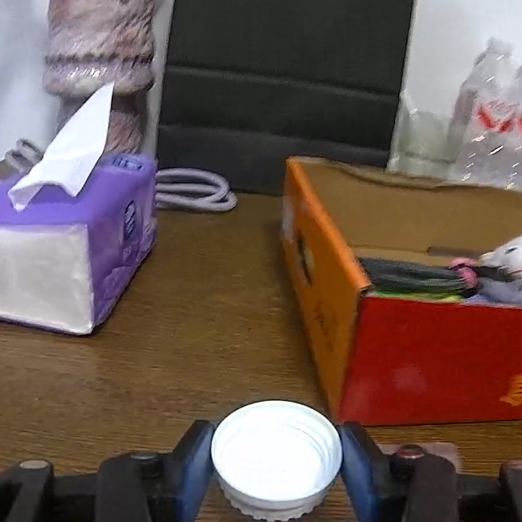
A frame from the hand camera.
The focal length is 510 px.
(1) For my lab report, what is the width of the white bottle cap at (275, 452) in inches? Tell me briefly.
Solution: That'd be about 1.3 in.
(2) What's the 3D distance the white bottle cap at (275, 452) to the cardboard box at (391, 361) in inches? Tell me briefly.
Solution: The distance is about 3.7 in.
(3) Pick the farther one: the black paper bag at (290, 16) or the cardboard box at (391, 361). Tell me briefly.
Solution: The black paper bag, it's more distant.
